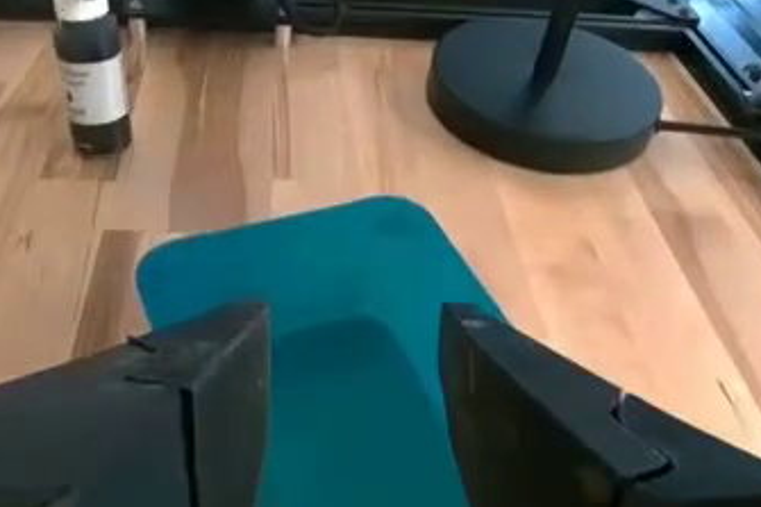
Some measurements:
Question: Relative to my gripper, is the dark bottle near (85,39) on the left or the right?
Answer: Left.

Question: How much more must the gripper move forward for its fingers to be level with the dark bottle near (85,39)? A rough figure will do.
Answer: Approx. 29 centimetres.

